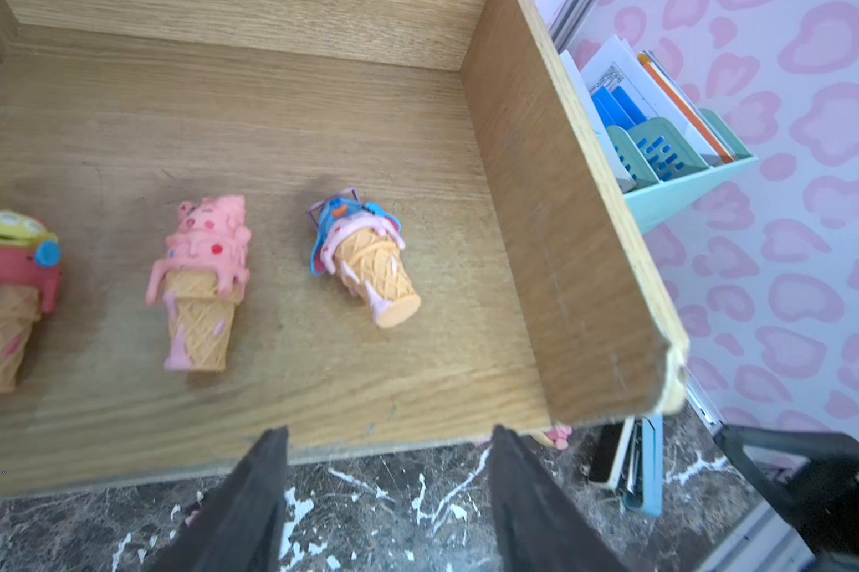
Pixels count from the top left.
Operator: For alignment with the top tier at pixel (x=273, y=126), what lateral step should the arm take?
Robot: 7.5 centimetres left, more or less.
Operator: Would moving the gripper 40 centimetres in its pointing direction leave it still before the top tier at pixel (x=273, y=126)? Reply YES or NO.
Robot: NO
